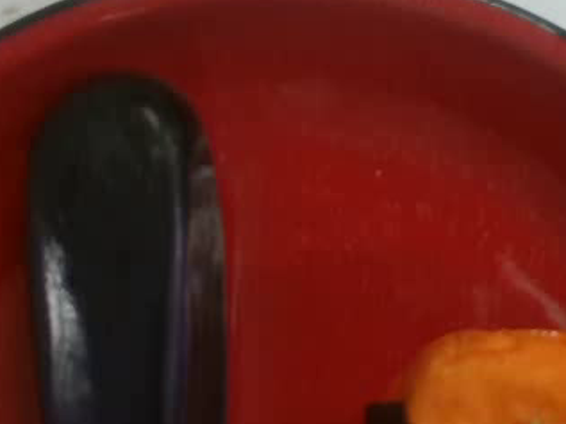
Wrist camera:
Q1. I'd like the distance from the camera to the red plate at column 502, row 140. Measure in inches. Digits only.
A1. 10

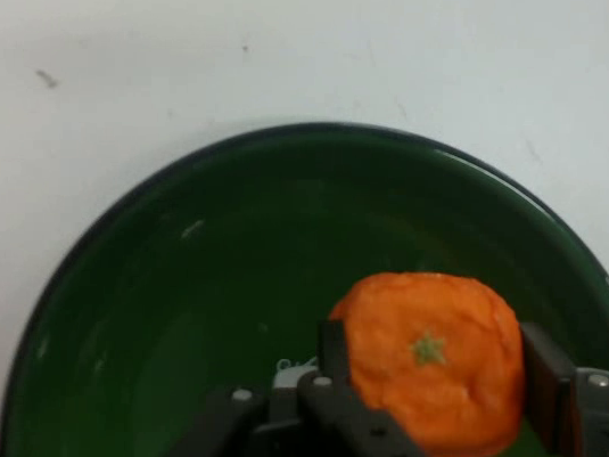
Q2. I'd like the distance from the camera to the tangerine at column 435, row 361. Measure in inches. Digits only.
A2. 6

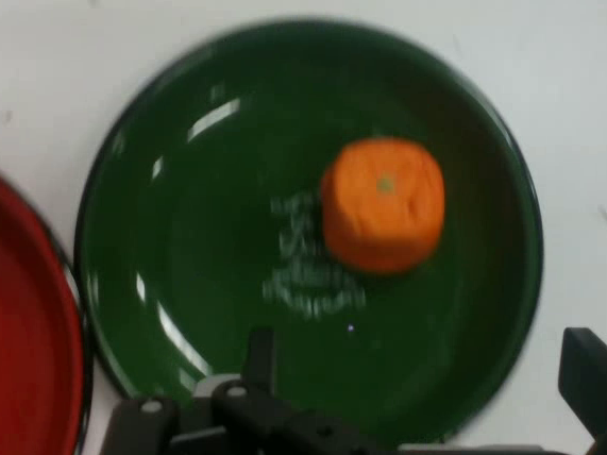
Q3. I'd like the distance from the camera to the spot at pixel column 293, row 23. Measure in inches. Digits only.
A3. 13

